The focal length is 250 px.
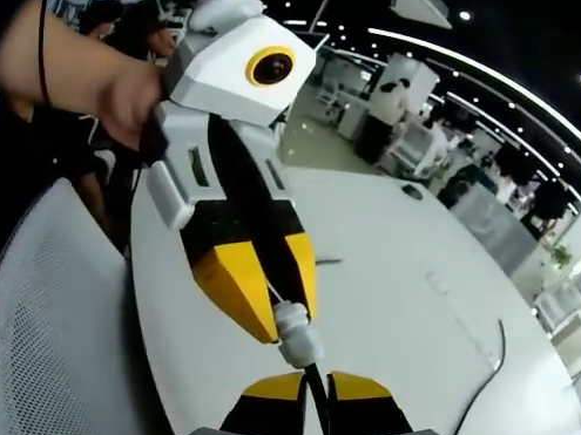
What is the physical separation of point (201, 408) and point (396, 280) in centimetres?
42.5

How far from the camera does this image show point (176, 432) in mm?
161

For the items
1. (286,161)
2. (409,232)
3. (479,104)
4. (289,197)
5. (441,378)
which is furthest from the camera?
(479,104)

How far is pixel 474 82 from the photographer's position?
3234 millimetres

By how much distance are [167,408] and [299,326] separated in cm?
21.3

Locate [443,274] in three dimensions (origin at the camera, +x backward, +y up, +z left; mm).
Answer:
(-548, -140, -399)

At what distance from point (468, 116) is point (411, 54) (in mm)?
2531

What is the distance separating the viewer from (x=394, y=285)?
452 millimetres

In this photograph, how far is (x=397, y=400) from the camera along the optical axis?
255 mm

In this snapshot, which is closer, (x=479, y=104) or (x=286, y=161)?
(x=286, y=161)

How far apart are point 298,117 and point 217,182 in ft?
13.984

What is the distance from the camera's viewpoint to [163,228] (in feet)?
1.250

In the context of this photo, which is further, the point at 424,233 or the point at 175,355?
the point at 424,233

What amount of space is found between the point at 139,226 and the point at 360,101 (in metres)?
4.048

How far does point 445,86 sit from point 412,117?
2972mm

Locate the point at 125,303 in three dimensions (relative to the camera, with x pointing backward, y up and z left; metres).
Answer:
(-0.268, -0.106, 0.228)

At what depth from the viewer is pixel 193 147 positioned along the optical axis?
0.117 meters

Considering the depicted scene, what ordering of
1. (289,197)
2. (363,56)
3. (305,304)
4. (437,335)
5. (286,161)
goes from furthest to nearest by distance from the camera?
(363,56)
(286,161)
(437,335)
(289,197)
(305,304)

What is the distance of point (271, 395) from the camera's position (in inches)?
2.81

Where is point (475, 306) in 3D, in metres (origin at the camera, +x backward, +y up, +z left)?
(-0.490, -0.220, -0.491)

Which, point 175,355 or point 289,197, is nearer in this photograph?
point 289,197

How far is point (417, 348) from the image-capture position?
0.339m

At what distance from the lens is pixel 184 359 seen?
0.233 meters
